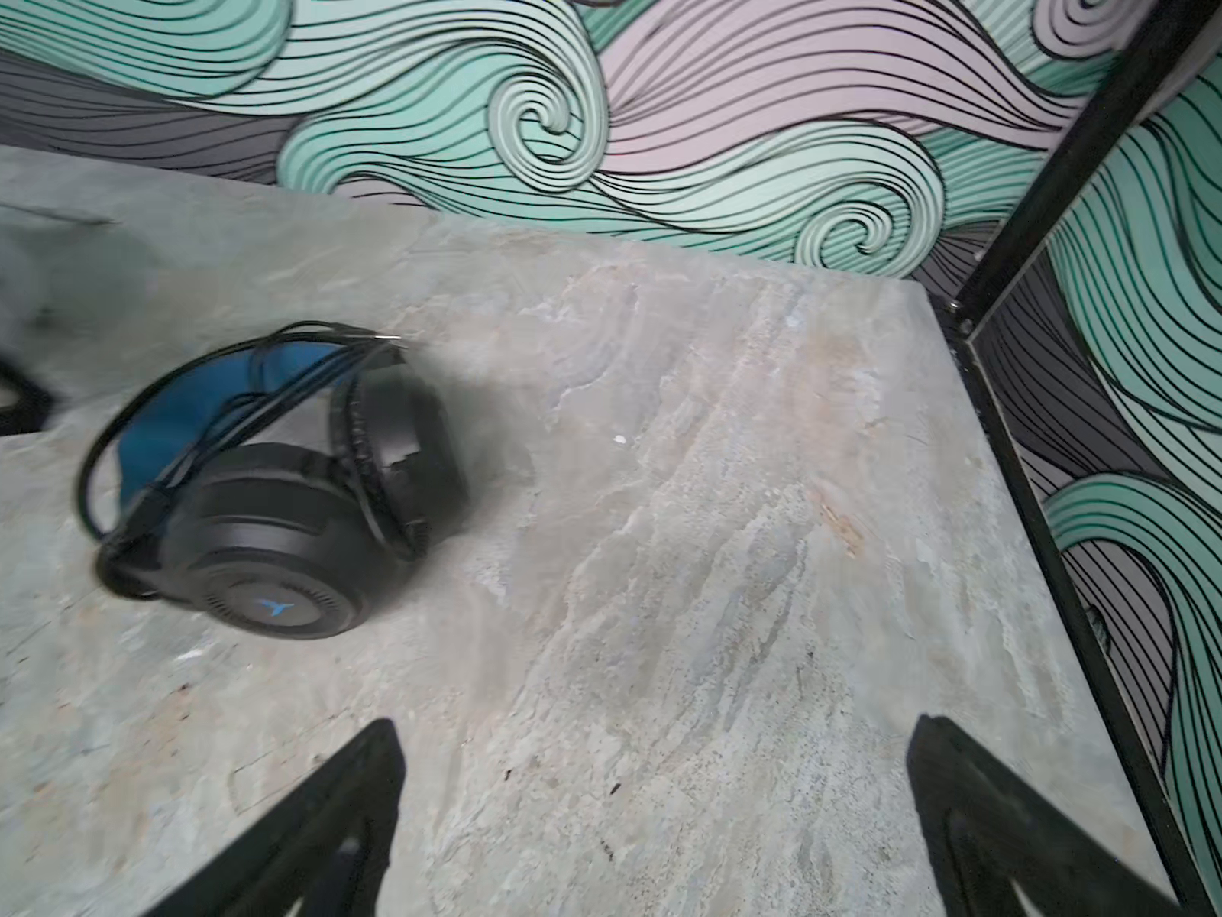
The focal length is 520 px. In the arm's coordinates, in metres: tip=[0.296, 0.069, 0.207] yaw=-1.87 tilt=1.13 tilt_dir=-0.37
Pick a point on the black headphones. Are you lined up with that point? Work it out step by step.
Black headphones: at (275, 536)
Going straight down, the gripper lands at: (594, 828)
Error right in the image ≈ -0.152 m
Error up in the image ≈ 0.095 m
Image right, in the arm's axes = (cos(yaw), sin(yaw)) = (cos(-1.87), sin(-1.87)) = (-0.295, -0.956)
Image up, in the arm's axes = (-sin(yaw), cos(yaw)) = (0.956, -0.295)
Move = error right · image right + error up · image up = -0.152 · (-0.295, -0.956) + 0.095 · (0.956, -0.295) = (0.136, 0.117) m
New position = tip + move = (0.296, 0.069) + (0.136, 0.117) = (0.432, 0.186) m
Distance to move = √(0.136² + 0.117²) = 0.179 m
Lined up (within 0.02 m)? 0.179 ≥ 0.02, so no
